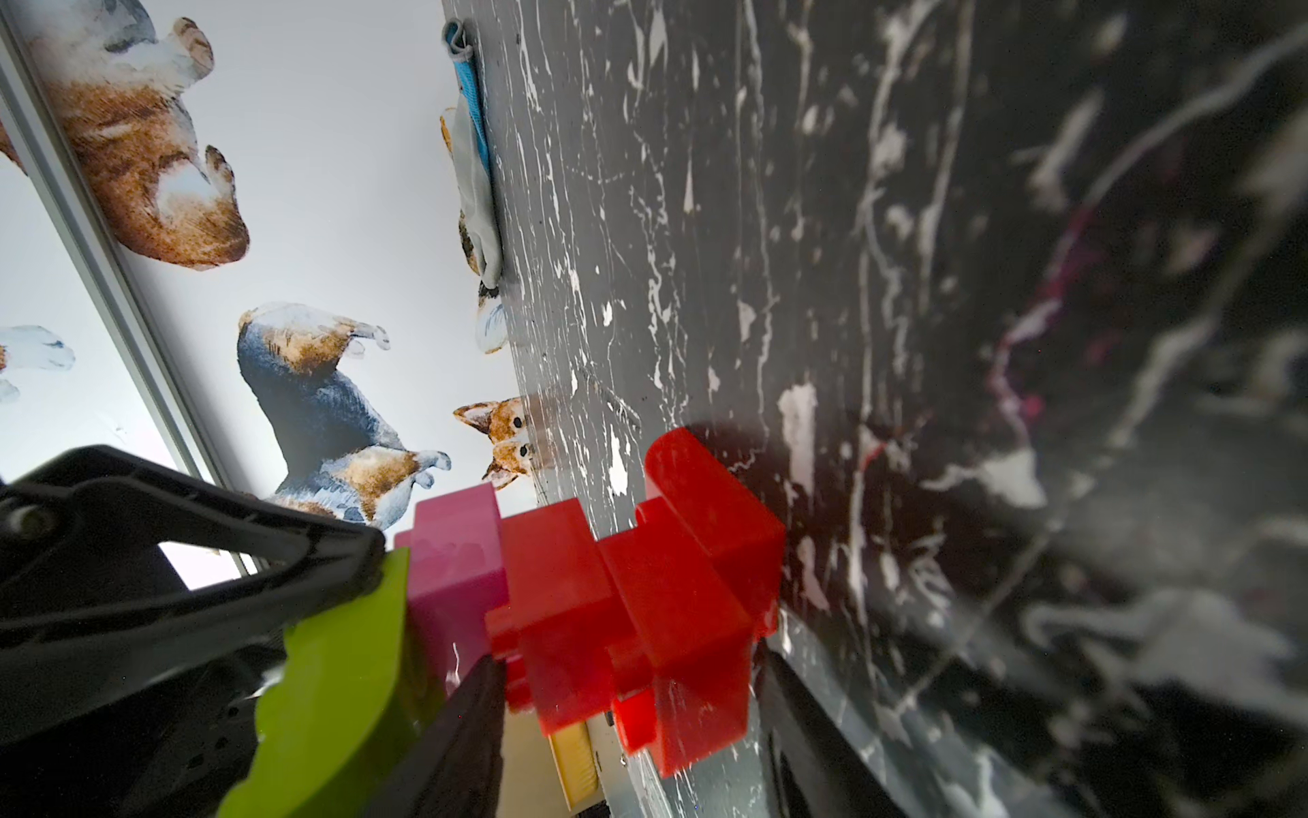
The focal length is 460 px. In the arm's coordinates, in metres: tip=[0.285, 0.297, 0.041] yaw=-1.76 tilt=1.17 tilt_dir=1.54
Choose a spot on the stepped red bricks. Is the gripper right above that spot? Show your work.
Stepped red bricks: at (659, 610)
Where the gripper would land: (639, 677)
Offset right in the image ≈ -0.001 m
Offset up in the image ≈ 0.019 m
Image right, in the arm's axes = (cos(yaw), sin(yaw)) = (cos(-1.76), sin(-1.76)) = (-0.188, -0.982)
Image up, in the arm's axes = (-sin(yaw), cos(yaw)) = (0.982, -0.188)
Move = offset right × image right + offset up × image up = -0.001 × (-0.188, -0.982) + 0.019 × (0.982, -0.188) = (0.019, -0.003) m
Target = tip + move = (0.285, 0.297) + (0.019, -0.003) = (0.304, 0.294) m
Length of the move = √(0.019² + (-0.003)²) = 0.019 m
Lined up (within 0.02 m)? 0.019 < 0.02, so yes
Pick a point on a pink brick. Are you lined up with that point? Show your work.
Pink brick: at (456, 568)
Where the gripper would land: (639, 677)
Offset right in the image ≈ -0.027 m
Offset up in the image ≈ 0.015 m
Image right, in the arm's axes = (cos(yaw), sin(yaw)) = (cos(-1.76), sin(-1.76)) = (-0.188, -0.982)
Image up, in the arm's axes = (-sin(yaw), cos(yaw)) = (0.982, -0.188)
Move = offset right × image right + offset up × image up = -0.027 × (-0.188, -0.982) + 0.015 × (0.982, -0.188) = (0.020, 0.024) m
Target = tip + move = (0.285, 0.297) + (0.020, 0.024) = (0.305, 0.321) m
Length of the move = √(0.020² + 0.024²) = 0.031 m
Lined up (within 0.02 m)? 0.031 ≥ 0.02, so no
